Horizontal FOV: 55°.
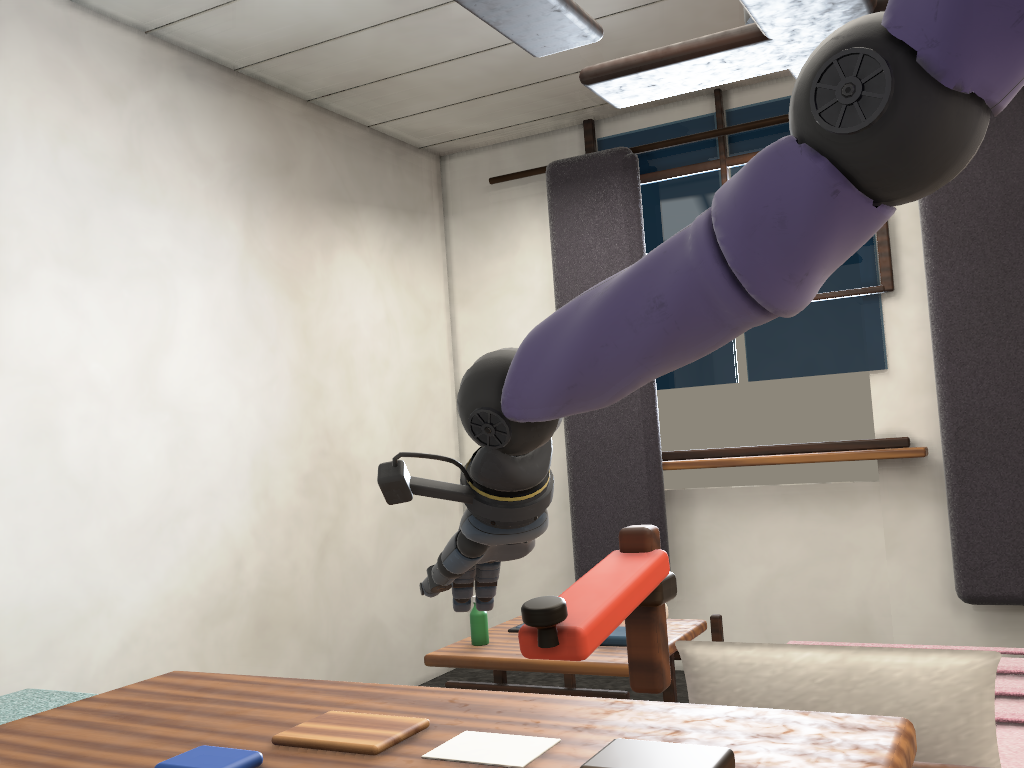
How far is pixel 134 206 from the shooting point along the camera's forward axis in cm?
343.1

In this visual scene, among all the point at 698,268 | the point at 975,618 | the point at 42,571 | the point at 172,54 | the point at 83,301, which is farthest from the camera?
the point at 975,618

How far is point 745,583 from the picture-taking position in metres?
4.496

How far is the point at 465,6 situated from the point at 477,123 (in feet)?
8.153

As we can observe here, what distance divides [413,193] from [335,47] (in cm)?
130.8

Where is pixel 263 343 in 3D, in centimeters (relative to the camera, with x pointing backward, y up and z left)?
(-395.1, 16.3, 100.2)

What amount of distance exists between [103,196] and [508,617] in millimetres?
2882

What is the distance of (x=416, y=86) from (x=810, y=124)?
13.166 ft

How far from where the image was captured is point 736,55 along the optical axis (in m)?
2.757

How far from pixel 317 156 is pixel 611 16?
4.805ft

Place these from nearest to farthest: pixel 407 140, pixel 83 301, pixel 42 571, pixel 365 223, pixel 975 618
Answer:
pixel 42 571, pixel 83 301, pixel 975 618, pixel 365 223, pixel 407 140

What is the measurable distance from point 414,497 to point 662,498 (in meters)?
1.209

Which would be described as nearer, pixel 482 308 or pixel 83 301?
pixel 83 301

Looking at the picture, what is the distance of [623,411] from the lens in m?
4.588

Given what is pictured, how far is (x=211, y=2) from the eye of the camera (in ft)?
10.997

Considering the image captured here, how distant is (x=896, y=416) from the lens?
4207 millimetres

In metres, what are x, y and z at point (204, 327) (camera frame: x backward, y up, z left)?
(-3.673, 0.212, 1.153)

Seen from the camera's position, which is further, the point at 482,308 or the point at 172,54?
the point at 482,308

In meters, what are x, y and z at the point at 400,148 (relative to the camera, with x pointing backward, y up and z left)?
(-4.979, 1.197, 0.567)

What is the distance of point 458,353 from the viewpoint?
523.6 cm

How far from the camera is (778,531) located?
4431 mm

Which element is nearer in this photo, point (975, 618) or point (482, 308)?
point (975, 618)

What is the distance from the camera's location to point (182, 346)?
3.569 metres
